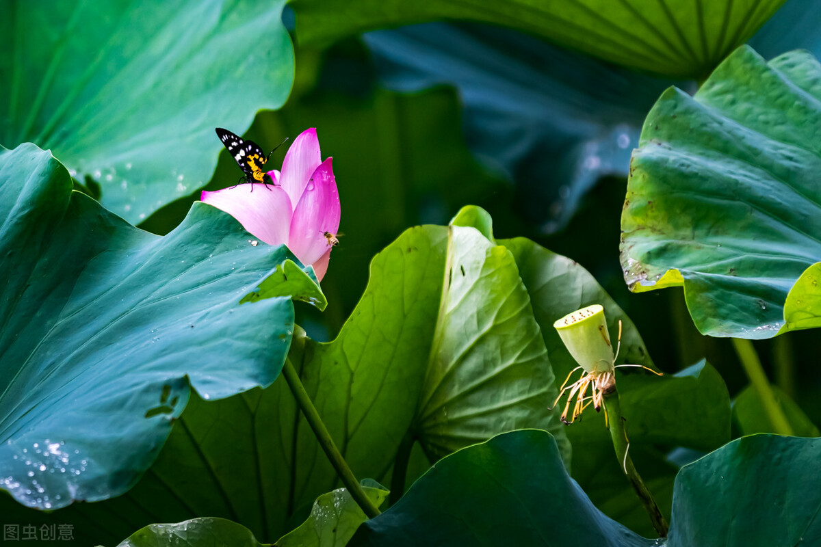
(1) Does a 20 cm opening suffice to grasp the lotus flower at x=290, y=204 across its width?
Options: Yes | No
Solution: Yes
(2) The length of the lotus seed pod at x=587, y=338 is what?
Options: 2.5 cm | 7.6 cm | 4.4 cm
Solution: 4.4 cm
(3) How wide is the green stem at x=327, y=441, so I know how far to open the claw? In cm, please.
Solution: 0.9 cm
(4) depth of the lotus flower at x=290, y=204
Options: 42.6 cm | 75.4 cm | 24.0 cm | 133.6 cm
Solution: 75.4 cm
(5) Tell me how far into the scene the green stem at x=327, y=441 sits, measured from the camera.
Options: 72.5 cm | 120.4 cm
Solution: 72.5 cm
